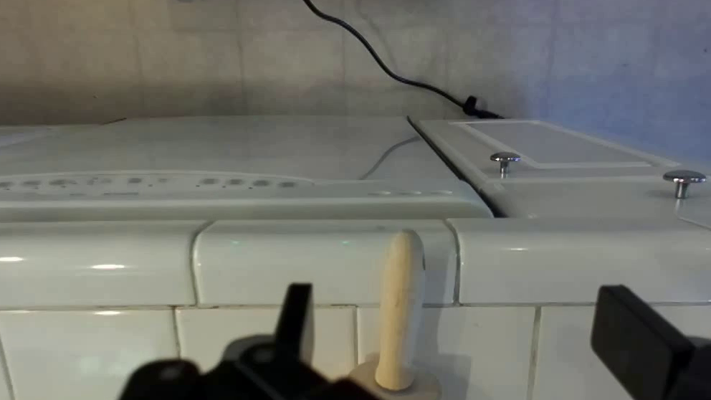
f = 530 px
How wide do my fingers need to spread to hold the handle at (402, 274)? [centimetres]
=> 2.2
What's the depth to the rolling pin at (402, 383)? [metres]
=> 0.296
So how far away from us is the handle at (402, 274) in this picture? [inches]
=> 11.0
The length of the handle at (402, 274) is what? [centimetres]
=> 9.1
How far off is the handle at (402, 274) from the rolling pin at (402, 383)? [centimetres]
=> 6.5
